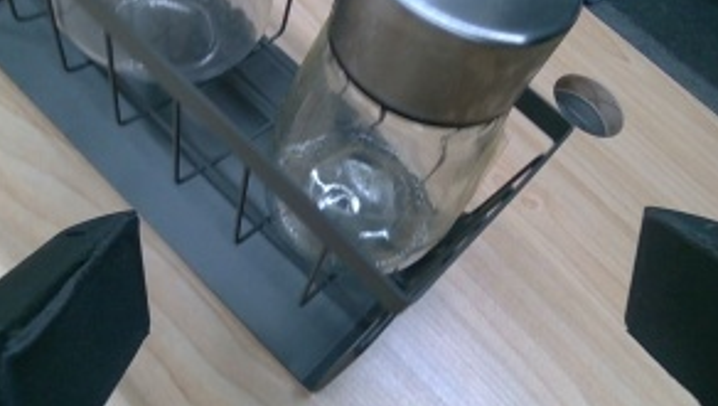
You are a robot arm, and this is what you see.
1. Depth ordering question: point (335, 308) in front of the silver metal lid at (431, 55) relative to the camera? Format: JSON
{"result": false}
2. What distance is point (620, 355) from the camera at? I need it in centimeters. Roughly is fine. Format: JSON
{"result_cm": 26}
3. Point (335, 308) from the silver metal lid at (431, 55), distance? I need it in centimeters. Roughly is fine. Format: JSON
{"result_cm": 14}
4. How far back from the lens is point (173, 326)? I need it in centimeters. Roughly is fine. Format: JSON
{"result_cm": 20}
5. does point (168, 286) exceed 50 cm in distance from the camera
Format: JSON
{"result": false}
